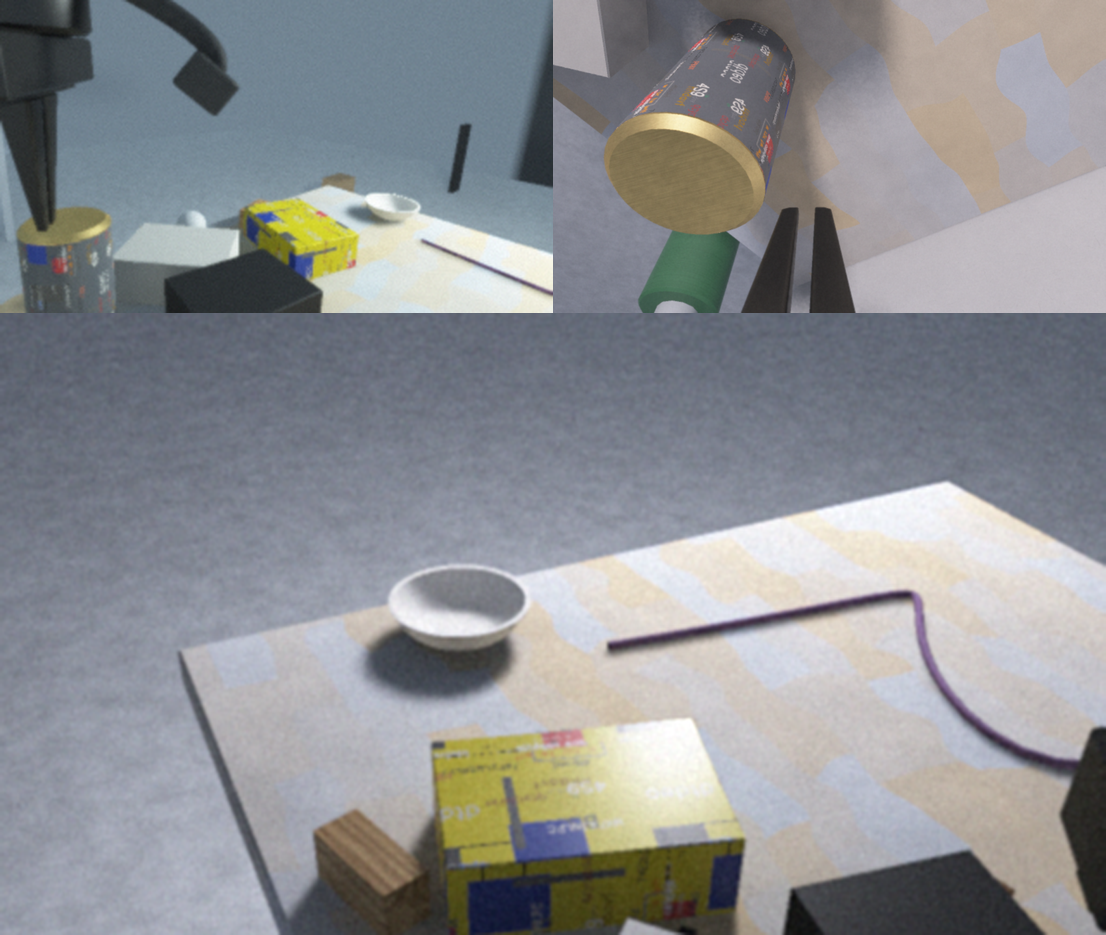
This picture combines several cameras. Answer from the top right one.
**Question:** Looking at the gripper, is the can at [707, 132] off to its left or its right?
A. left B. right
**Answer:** A. left

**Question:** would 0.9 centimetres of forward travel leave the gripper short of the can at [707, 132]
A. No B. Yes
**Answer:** B. Yes

